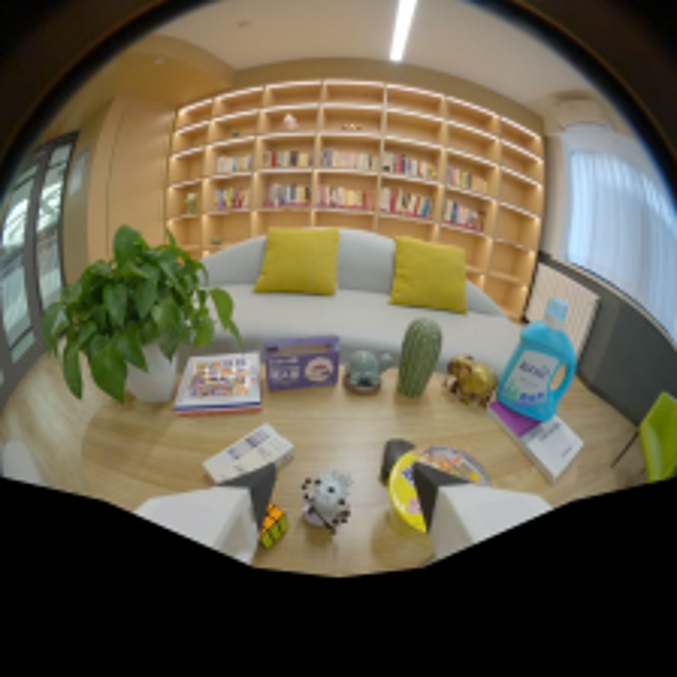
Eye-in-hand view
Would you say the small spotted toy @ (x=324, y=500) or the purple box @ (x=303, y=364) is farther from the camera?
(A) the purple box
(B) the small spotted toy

A

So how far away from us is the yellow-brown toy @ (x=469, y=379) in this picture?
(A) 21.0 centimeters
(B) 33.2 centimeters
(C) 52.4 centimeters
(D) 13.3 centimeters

C

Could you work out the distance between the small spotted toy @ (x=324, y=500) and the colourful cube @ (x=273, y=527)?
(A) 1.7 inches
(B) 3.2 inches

B

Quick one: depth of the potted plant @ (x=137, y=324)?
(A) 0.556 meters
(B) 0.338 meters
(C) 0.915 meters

B

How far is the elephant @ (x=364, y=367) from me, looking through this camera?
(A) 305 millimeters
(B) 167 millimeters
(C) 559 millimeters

C

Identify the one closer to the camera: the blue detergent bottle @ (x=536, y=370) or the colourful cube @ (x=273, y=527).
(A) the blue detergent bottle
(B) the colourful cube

B

